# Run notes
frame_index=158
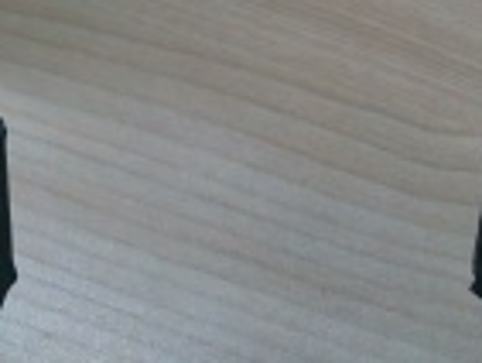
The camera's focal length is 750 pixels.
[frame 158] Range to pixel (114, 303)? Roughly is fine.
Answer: 16 centimetres
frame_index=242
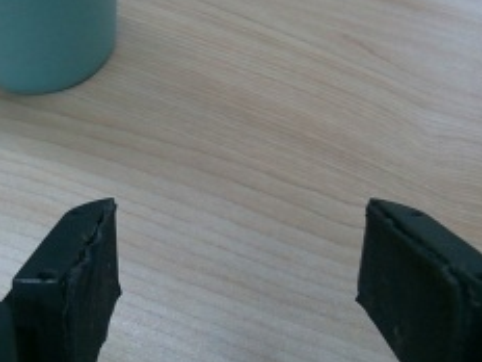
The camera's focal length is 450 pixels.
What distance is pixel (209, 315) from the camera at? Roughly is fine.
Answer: 15 centimetres
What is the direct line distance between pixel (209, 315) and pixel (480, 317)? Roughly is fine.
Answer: 9 centimetres
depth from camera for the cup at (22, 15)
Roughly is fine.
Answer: 15 centimetres
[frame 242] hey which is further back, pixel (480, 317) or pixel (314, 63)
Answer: pixel (314, 63)
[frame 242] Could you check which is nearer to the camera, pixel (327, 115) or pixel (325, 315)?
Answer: pixel (325, 315)
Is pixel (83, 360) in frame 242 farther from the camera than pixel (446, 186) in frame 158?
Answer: nope
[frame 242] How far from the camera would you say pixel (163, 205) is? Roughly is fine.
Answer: 17 centimetres
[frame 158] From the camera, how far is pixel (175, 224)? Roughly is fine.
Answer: 17 centimetres
